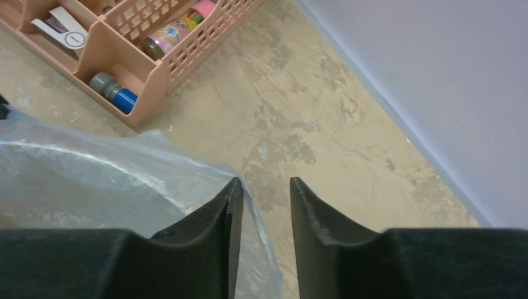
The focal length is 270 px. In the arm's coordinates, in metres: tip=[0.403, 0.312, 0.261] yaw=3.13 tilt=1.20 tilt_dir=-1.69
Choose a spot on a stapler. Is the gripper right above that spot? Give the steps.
Stapler: at (62, 28)
Spot straight below the gripper: (219, 213)
Error right in the picture ~ -0.209 m
Error up in the picture ~ 0.213 m
Picture right, in the arm's axes = (cos(yaw), sin(yaw)) = (cos(3.13), sin(3.13)) = (-1.000, 0.012)
Picture up, in the arm's axes = (-sin(yaw), cos(yaw)) = (-0.012, -1.000)
Move = error right * picture right + error up * picture up = -0.209 * (-1.000, 0.012) + 0.213 * (-0.012, -1.000) = (0.206, -0.216) m
New position = tip + move = (0.403, 0.312) + (0.206, -0.216) = (0.609, 0.096) m
Length of the move = sqrt(0.206**2 + (-0.216)**2) = 0.298 m
Lined up (within 0.02 m)? 0.298 >= 0.02, so no
